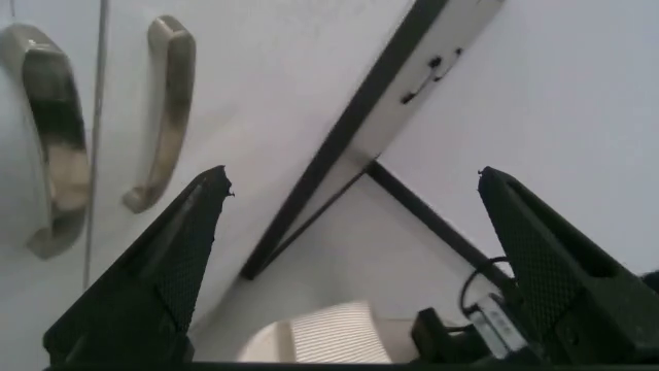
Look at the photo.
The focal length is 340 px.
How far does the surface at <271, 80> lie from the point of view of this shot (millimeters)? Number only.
291

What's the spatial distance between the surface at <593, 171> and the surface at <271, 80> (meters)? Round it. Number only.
1.08

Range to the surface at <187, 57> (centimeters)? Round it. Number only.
17

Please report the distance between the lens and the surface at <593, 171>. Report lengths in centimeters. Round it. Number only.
97

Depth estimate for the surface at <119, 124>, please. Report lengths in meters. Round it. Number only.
0.16

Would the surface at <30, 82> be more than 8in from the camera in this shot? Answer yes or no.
no

